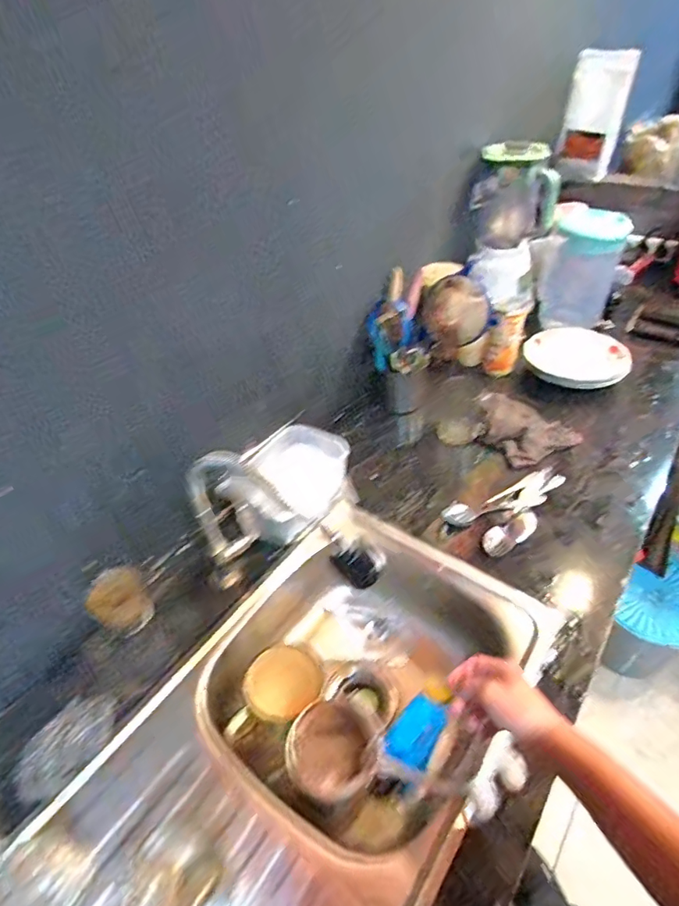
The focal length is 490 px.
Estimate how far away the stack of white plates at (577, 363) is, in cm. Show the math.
Opposite edges: (522, 350), (632, 364)
True size: about 24.7 cm
Size in pixels = sqrt((632 - 522)^2 + (364 - 350)^2) = 111 px
Depth = focal length * true size / size in pixels = 490 * 24.7 / 111 = 109.0 cm
